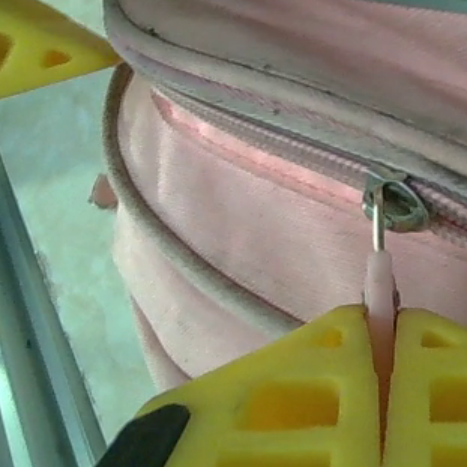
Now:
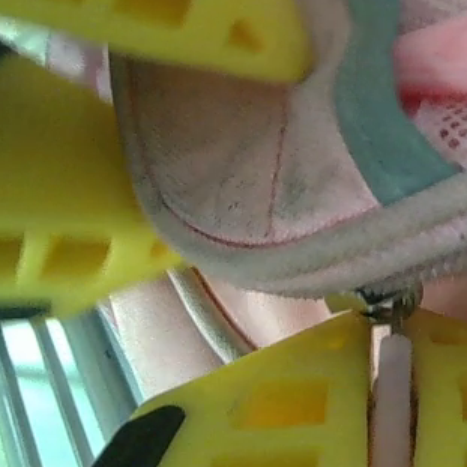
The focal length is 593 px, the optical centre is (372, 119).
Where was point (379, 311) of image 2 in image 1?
on the gripper
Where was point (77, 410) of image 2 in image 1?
out of view
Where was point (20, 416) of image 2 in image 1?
out of view
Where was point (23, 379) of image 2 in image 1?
out of view
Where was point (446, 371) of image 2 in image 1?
on the gripper
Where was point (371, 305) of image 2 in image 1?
on the gripper
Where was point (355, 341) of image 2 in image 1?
on the gripper
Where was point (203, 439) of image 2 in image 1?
on the gripper
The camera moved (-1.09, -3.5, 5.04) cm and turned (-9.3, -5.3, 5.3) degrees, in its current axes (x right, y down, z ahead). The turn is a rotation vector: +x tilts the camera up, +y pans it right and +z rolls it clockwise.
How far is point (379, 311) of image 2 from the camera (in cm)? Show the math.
In image 1: it moves with the camera, so can't triangulate
Depth by eye ~ 8.4 cm
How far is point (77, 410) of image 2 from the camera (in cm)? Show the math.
In image 1: out of view, so can't triangulate
Depth by eye ~ 25.5 cm
